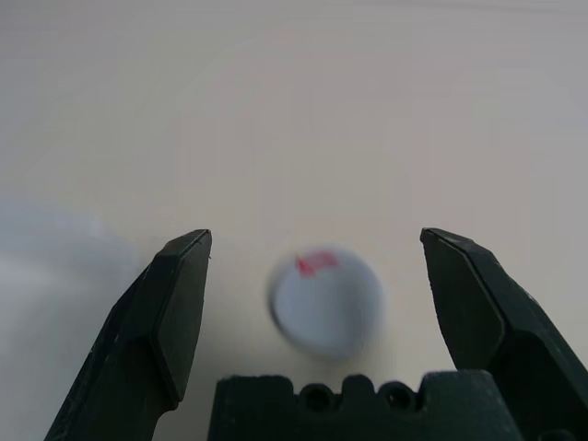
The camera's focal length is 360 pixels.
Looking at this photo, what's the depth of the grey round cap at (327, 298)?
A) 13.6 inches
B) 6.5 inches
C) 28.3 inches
B
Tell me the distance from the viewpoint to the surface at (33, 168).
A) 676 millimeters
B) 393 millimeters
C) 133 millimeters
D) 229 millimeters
D
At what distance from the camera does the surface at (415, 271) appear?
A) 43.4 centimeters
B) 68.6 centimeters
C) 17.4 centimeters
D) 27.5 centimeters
C
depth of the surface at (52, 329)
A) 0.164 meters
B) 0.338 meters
A
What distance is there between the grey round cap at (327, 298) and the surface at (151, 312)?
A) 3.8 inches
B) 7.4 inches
A
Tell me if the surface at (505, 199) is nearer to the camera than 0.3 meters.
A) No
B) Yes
B
